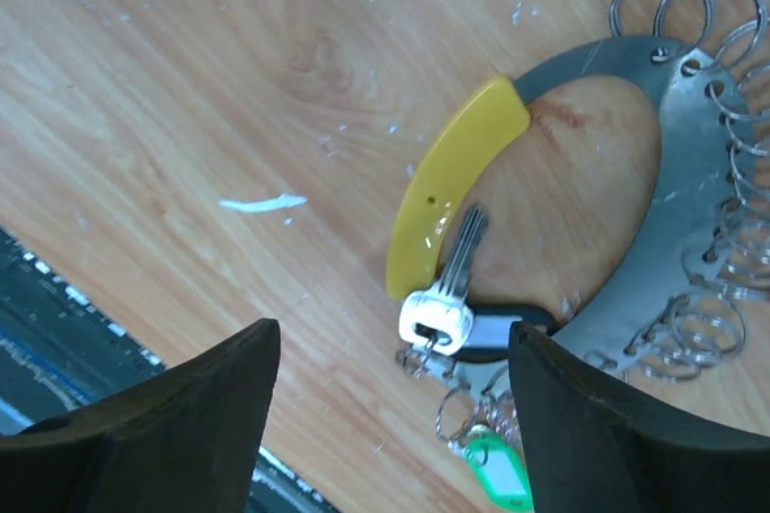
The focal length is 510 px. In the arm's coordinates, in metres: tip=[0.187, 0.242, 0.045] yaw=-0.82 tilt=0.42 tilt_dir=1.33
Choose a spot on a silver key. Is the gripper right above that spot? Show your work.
Silver key: pixel (436, 316)
Where the gripper would land: (415, 283)
Error right in the picture ≈ 0.008 m
Error up in the picture ≈ -0.009 m
Picture right, in the arm's axes = (cos(yaw), sin(yaw)) = (cos(-0.82), sin(-0.82)) = (0.682, -0.731)
Picture up, in the arm's axes = (-sin(yaw), cos(yaw)) = (0.731, 0.682)
Move = error right · picture right + error up · picture up = 0.008 · (0.682, -0.731) + (-0.009) · (0.731, 0.682) = (-0.001, -0.012) m
Target = tip + move = (0.187, 0.242) + (-0.001, -0.012) = (0.186, 0.230) m
Distance to move = √((-0.001)² + (-0.012)²) = 0.012 m
Lined up (within 0.02 m)? 0.012 < 0.02, so yes
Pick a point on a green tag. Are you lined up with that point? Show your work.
Green tag: pixel (493, 460)
Where the gripper would land: (415, 283)
Error right in the picture ≈ 0.033 m
Error up in the picture ≈ -0.083 m
Picture right, in the arm's axes = (cos(yaw), sin(yaw)) = (cos(-0.82), sin(-0.82)) = (0.682, -0.731)
Picture up, in the arm's axes = (-sin(yaw), cos(yaw)) = (0.731, 0.682)
Move = error right · picture right + error up · picture up = 0.033 · (0.682, -0.731) + (-0.083) · (0.731, 0.682) = (-0.038, -0.081) m
Target = tip + move = (0.187, 0.242) + (-0.038, -0.081) = (0.149, 0.161) m
Distance to move = √((-0.038)² + (-0.081)²) = 0.089 m
Lined up (within 0.02 m)? 0.089 ≥ 0.02, so no
